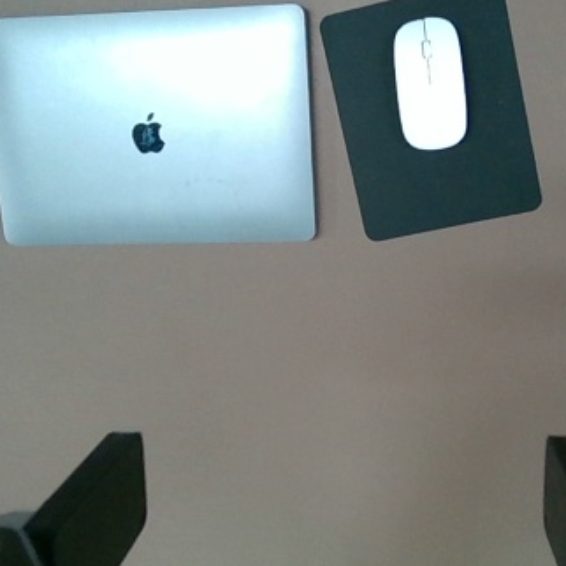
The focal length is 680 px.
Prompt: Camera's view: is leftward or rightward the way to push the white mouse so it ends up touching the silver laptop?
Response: leftward

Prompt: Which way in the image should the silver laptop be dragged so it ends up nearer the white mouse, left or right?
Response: right

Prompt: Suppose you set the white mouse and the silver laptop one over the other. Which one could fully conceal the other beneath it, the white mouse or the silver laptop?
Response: the silver laptop

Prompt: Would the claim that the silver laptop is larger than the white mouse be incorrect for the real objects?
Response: no

